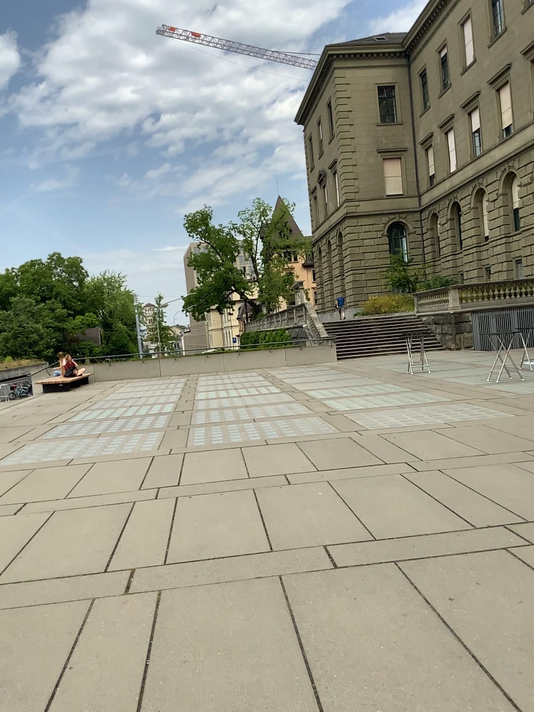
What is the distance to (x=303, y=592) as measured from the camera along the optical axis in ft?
11.3

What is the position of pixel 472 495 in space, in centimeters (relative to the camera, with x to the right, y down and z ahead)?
(167, 115, 483)

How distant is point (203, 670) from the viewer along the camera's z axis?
2727 mm

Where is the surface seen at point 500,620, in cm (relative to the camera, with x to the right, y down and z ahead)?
(116, 133, 296)

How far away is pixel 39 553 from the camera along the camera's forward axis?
437 cm

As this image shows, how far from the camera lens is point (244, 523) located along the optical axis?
187 inches

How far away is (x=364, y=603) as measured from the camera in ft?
10.6

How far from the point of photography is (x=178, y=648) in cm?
293

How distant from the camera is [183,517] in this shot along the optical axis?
500cm

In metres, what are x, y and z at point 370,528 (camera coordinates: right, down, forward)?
(0.75, 1.29, 4.37)

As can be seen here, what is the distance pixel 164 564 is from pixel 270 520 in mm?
1047

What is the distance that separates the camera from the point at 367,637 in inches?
114

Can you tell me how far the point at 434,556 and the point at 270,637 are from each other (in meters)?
1.34

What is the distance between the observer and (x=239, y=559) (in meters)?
4.01
